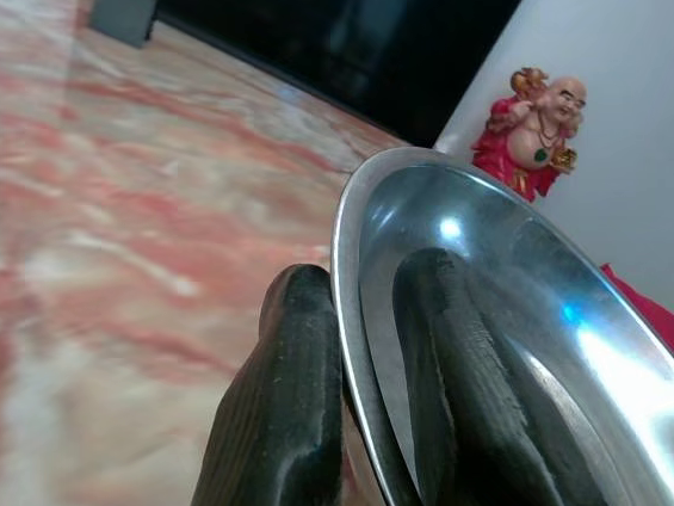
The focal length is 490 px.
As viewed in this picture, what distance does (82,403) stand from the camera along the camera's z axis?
184 millimetres

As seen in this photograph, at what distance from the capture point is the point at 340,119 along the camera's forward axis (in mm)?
805

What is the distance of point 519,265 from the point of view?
20.3cm

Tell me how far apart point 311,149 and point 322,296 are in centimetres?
52.4

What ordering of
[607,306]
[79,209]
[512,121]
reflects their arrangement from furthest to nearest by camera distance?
[512,121]
[79,209]
[607,306]

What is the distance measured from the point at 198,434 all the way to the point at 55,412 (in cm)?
5.4

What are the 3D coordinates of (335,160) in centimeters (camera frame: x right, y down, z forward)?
(-0.2, -11.5, 60.0)

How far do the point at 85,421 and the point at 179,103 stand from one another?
1.321 ft

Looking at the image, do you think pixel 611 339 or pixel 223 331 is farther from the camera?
pixel 223 331

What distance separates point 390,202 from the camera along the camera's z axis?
152 mm

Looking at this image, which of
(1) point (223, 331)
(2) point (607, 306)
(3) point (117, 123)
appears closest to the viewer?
(2) point (607, 306)

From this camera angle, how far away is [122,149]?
0.363 meters

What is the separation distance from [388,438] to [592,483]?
27 mm

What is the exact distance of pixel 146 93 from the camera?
484 mm

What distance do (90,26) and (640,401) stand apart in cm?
66.6

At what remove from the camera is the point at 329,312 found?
0.262ft

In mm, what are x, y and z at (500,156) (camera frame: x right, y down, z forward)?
(483, -284, 1430)

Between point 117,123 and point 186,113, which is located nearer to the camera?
point 117,123

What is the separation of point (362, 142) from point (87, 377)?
607 millimetres

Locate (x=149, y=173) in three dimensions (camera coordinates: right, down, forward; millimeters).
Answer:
(-137, -58, 354)

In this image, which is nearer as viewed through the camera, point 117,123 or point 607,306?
point 607,306

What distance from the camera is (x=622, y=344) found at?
0.202 meters

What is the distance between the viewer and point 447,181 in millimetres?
175
